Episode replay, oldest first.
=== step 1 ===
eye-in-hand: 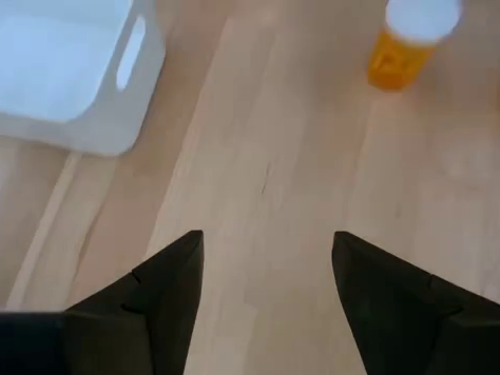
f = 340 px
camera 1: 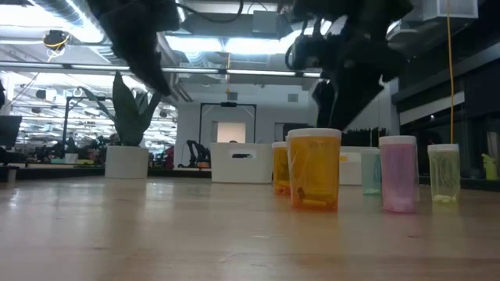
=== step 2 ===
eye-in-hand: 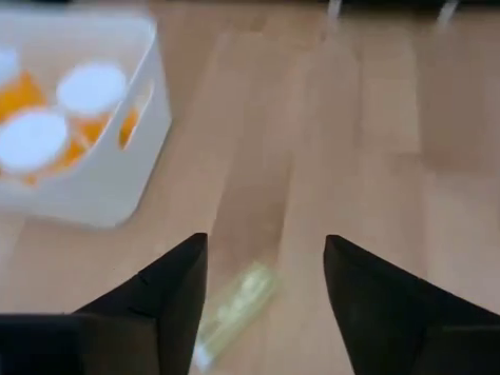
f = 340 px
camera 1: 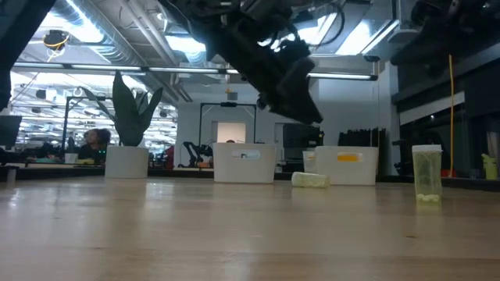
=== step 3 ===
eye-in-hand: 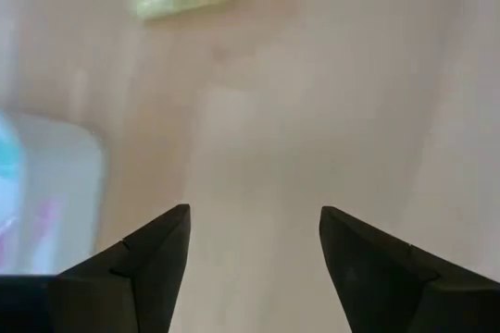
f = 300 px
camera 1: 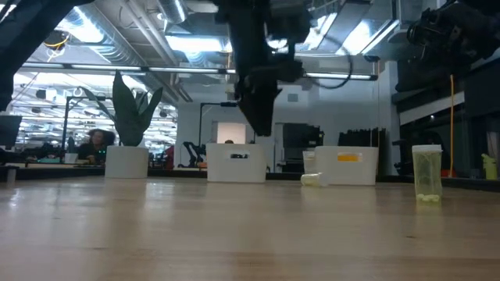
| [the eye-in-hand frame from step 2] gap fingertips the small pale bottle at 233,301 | 11.2 centimetres |
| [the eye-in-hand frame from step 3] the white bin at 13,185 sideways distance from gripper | 16.5 centimetres left |
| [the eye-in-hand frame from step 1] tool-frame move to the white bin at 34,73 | 19.9 centimetres left; 5.2 centimetres up; 23.6 centimetres forward |
